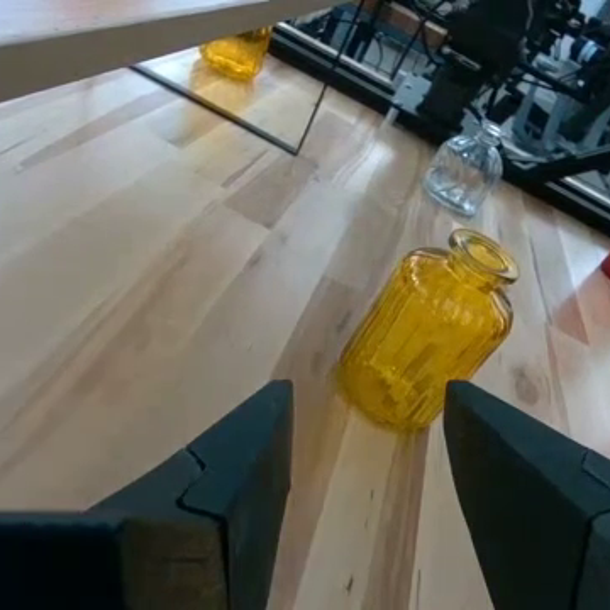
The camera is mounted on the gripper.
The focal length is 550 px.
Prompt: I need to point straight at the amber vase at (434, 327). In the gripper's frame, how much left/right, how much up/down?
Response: It's 3.8 centimetres right and 3.8 centimetres down in the gripper's frame.

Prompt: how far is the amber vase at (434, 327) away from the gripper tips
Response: My estimate: 14.5 centimetres.

